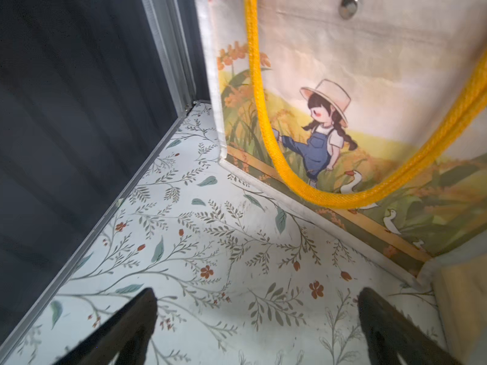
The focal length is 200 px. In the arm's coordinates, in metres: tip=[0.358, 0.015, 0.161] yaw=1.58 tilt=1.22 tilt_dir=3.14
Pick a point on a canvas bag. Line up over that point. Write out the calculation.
Canvas bag: at (389, 64)
Where the gripper would land: (253, 343)
Gap right in the picture ≈ 0.086 m
Gap up in the picture ≈ 0.116 m
Picture right, in the arm's axes = (cos(yaw), sin(yaw)) = (cos(1.58), sin(1.58)) = (-0.009, 1.000)
Picture up, in the arm's axes = (-sin(yaw), cos(yaw)) = (-1.000, -0.009)
Move = gap right × picture right + gap up × picture up = 0.086 × (-0.009, 1.000) + 0.116 × (-1.000, -0.009) = (-0.117, 0.085) m
New position = tip + move = (0.358, 0.015) + (-0.117, 0.085) = (0.241, 0.100) m
Distance to move = √((-0.117)² + 0.085²) = 0.145 m
Lined up before moving (within 0.02 m)? 0.145 ≥ 0.02, so no
